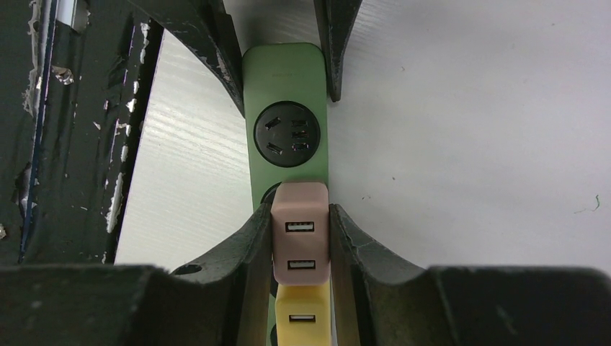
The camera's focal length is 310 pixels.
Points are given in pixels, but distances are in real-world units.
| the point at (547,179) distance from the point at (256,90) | 0.198 metres |
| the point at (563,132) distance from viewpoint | 0.199 metres |
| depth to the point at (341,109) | 0.202 metres |
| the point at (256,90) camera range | 0.167 metres |
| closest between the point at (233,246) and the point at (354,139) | The point at (233,246) |
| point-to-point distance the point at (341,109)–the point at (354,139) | 0.021 metres |
